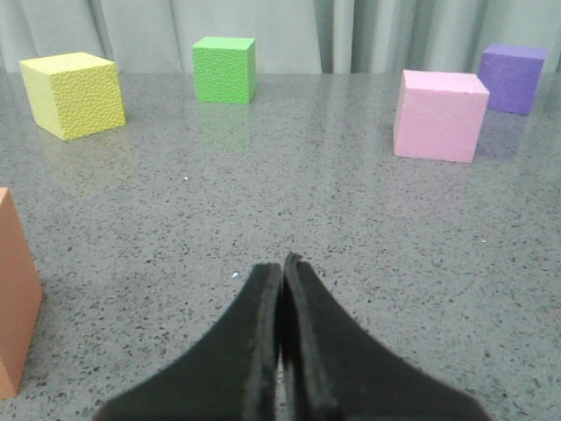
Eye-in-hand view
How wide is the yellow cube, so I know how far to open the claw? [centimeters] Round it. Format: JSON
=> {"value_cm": 9}
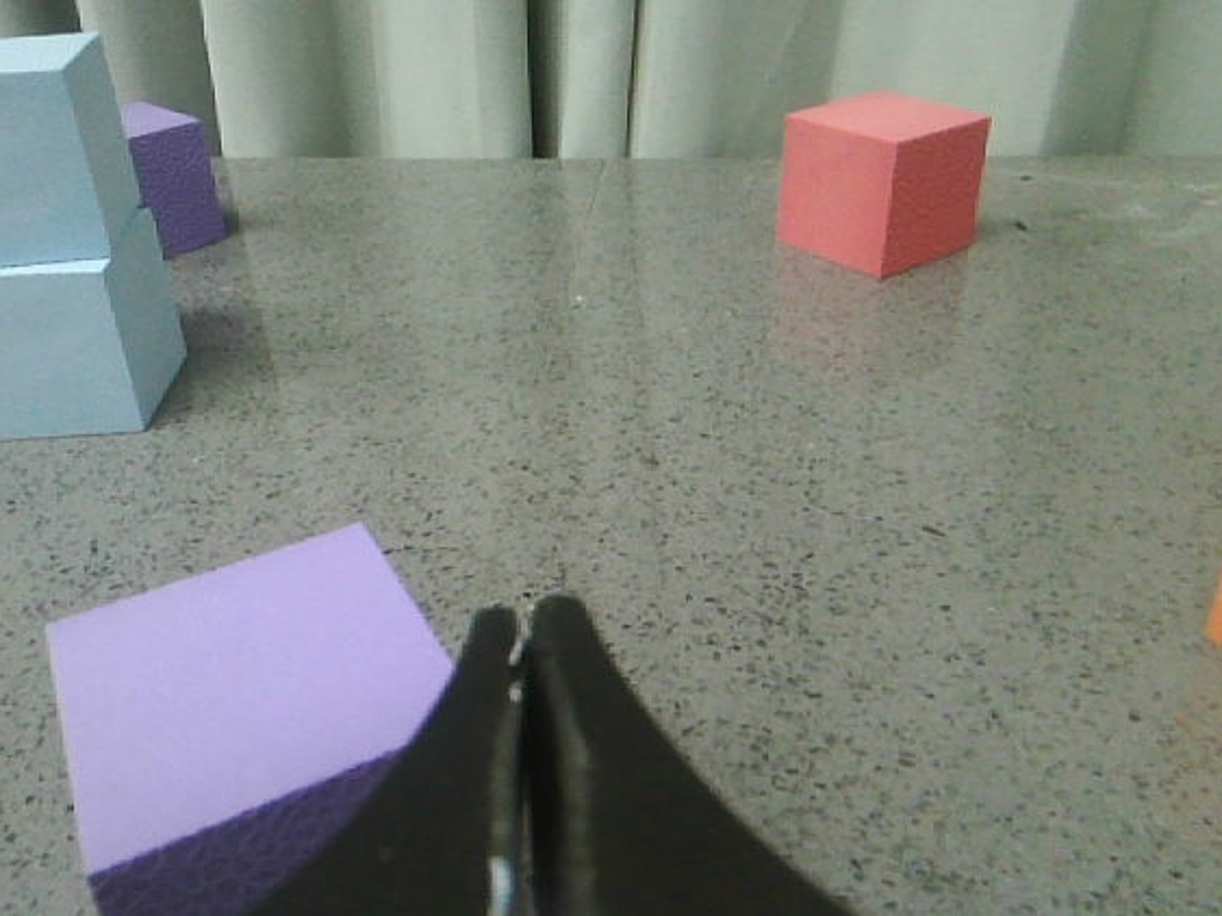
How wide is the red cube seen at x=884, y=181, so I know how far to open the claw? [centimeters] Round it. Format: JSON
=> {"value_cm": 9}
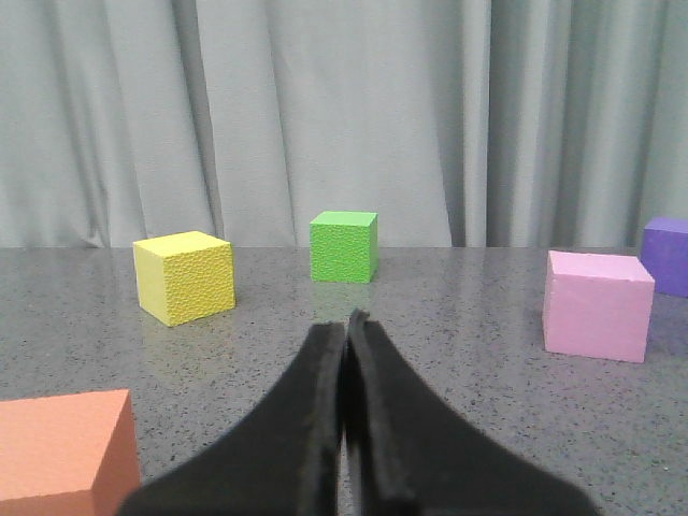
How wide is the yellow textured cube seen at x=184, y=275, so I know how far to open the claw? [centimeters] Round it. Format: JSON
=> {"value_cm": 8}
